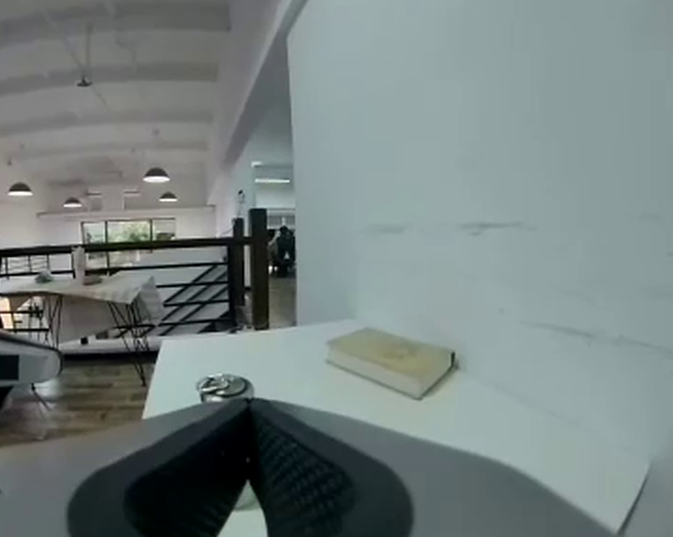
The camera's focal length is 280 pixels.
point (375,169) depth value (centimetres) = 83.2
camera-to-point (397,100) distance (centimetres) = 70.5
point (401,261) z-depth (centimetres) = 77.0
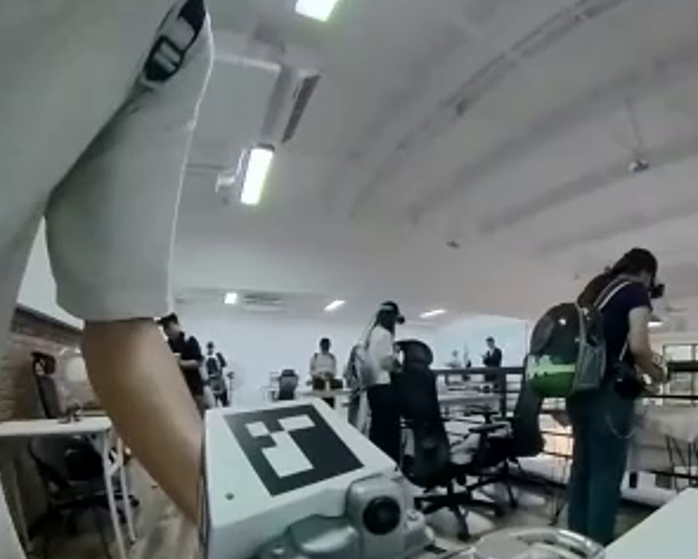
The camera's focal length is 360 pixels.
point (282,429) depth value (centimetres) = 17.6
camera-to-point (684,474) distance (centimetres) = 104.7
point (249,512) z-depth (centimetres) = 12.5
